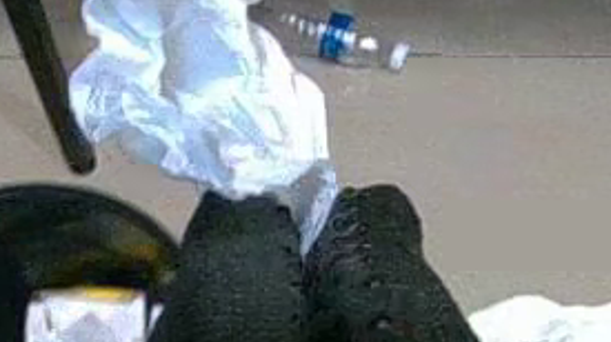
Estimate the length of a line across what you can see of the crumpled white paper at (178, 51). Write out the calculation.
Physical size ≈ 3.0 cm
Edges: (82, 3), (328, 127)
Apparent size = sqrt((328 - 82)^2 + (127 - 3)^2) = 275 px
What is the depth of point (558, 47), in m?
0.925
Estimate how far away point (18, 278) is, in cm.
65.0
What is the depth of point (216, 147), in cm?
8.7
